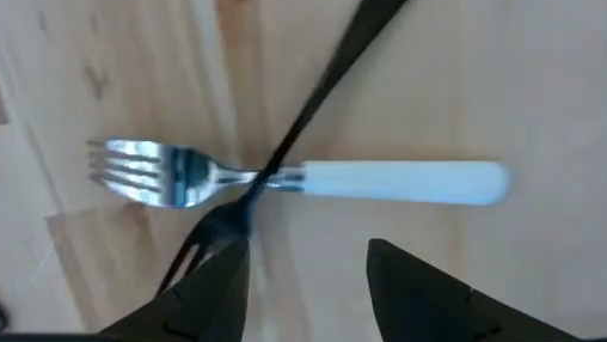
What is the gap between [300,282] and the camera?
171 mm

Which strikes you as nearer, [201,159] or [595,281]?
[201,159]

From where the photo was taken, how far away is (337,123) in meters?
0.16

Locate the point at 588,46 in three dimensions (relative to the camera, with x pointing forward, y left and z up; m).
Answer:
(0.157, -0.109, 0.048)

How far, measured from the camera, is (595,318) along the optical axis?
188mm

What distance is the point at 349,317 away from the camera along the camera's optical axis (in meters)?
0.18

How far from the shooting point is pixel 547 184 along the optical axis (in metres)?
0.17

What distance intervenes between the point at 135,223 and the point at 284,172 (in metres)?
0.07

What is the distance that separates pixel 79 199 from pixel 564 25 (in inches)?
7.97

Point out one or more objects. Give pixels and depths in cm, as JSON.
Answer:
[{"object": "black fork", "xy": [344, 56], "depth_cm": 14.9}, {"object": "white fork", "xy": [300, 178], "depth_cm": 14.8}]

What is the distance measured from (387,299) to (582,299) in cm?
14.8

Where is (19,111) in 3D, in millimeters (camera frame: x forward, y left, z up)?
(144, 111, 23)

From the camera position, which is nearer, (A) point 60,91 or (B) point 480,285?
(A) point 60,91

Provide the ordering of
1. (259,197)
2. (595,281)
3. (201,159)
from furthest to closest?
(595,281)
(259,197)
(201,159)

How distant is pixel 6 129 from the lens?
0.14m

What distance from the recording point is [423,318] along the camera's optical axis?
0.07 m

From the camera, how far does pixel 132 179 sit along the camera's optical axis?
144 millimetres

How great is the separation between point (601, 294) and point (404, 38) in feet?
0.50
